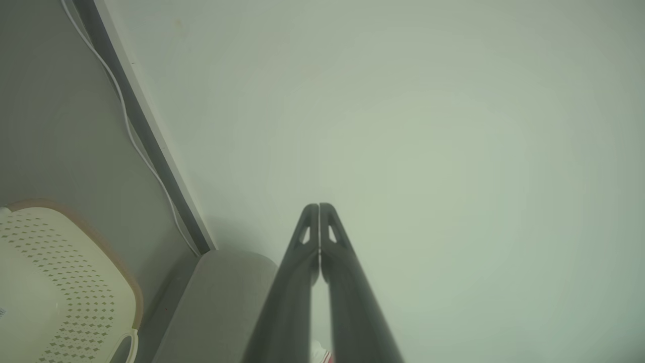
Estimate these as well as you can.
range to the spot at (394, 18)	19.4 in
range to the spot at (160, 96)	23.4 in
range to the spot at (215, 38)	20.5 in
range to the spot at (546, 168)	26.2 in
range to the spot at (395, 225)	31.6 in
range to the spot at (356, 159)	26.7 in
